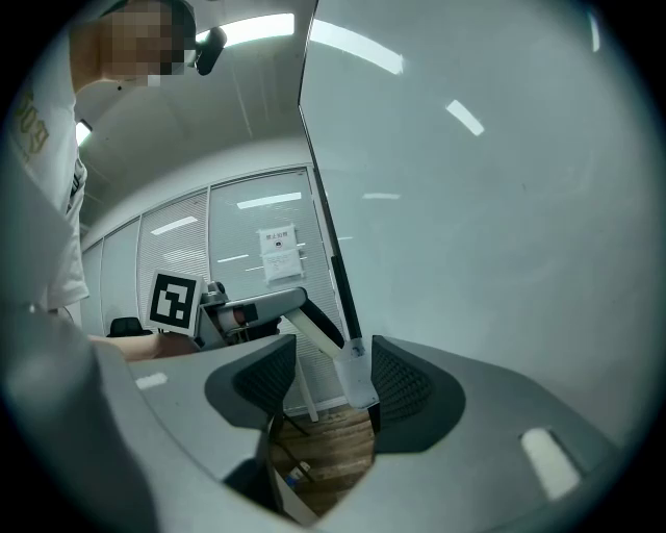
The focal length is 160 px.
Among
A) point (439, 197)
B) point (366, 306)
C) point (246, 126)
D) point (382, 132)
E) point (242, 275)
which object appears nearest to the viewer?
point (439, 197)

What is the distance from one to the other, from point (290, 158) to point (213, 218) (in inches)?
37.96

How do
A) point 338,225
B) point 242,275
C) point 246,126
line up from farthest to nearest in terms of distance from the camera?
1. point 246,126
2. point 242,275
3. point 338,225

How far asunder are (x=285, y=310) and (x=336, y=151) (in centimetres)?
25.3

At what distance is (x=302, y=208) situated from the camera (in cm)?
136.7

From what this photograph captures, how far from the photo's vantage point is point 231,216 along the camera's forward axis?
4.143 ft

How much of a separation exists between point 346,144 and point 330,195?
11.3 cm

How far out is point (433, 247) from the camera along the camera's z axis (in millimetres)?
110

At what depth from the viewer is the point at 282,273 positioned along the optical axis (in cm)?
124.5

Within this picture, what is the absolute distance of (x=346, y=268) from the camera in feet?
0.967

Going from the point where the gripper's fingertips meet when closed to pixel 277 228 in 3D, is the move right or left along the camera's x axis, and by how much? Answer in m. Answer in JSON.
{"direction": "left", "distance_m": 0.473}

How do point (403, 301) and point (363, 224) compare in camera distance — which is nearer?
point (403, 301)

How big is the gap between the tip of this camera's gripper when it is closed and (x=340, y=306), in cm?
118.9

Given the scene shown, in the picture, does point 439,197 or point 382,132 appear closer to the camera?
point 439,197

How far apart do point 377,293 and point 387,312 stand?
0.098ft

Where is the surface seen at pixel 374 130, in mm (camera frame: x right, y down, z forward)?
(43, -141, 135)

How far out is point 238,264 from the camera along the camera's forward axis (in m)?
1.208

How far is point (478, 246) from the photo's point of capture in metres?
0.076

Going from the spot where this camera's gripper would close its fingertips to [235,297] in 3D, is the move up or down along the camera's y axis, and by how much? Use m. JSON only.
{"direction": "down", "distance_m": 0.223}

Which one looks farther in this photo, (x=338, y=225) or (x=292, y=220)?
(x=292, y=220)

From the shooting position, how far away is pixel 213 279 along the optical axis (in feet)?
3.795

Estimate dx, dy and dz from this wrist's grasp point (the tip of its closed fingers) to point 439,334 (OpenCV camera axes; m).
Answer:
(0.099, 0.008, 0.008)

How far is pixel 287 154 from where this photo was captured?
4.687 ft

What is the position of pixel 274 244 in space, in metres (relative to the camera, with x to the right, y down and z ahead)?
(-0.494, -0.166, 1.271)

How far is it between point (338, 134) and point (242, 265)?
1281mm

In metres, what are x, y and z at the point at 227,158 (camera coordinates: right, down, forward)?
(-1.155, -1.151, 1.342)

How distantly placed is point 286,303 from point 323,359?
1.256 m
